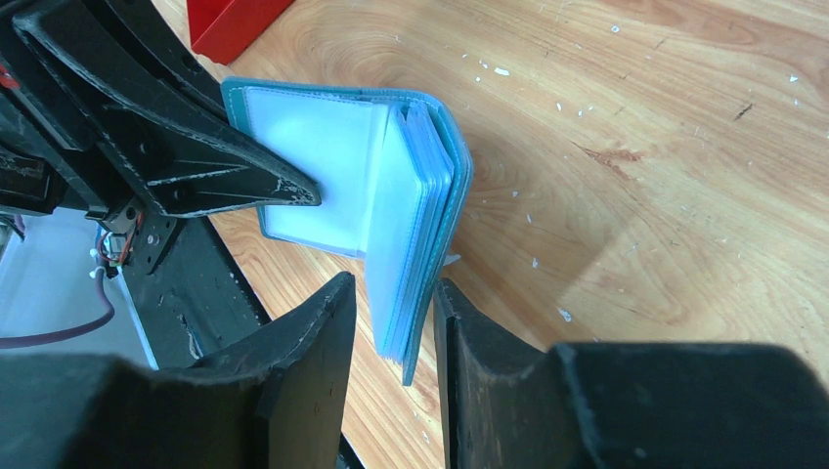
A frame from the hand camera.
Please report the left/right offset of the red block @ column 229, row 21 from the gripper. Round it. Write numbers in words.
fourteen centimetres left
If we only count the gripper's forward direction, how far is the red block @ column 229, row 21 from the fingertips? Round it. Write numbers in words.
twenty-five centimetres
